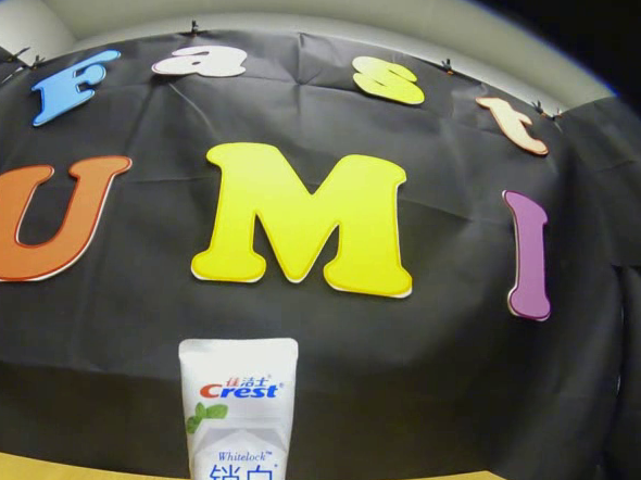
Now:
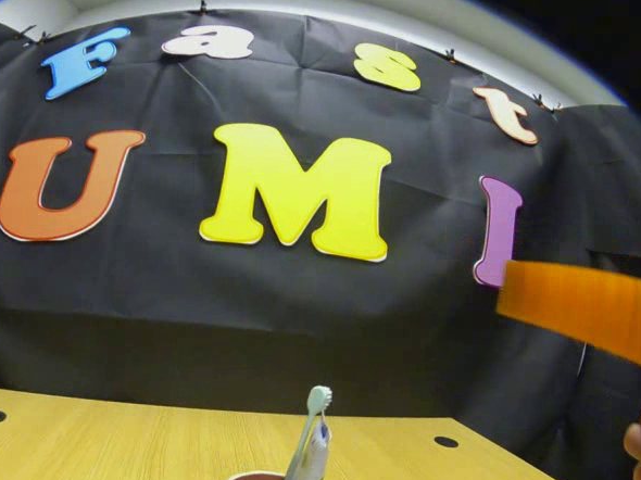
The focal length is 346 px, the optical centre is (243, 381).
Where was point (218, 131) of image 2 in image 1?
[212, 153]
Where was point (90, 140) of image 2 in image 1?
[74, 168]
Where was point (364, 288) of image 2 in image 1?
[388, 331]
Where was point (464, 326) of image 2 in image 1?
[500, 367]
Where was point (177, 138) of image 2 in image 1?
[167, 162]
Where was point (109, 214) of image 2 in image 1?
[89, 250]
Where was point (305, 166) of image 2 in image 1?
[311, 188]
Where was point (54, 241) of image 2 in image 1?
[31, 281]
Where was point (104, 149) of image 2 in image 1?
[88, 177]
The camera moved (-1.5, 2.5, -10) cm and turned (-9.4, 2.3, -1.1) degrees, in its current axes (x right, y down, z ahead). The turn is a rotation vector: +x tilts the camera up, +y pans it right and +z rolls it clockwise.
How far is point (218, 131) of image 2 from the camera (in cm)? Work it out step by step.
Match in image 1: (212, 153)
Lens distortion: too large to triangulate
Estimated depth ≈ 47.9 cm
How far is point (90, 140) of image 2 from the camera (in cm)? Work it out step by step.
Match in image 1: (74, 168)
Lens distortion: too large to triangulate
Estimated depth ≈ 46.3 cm
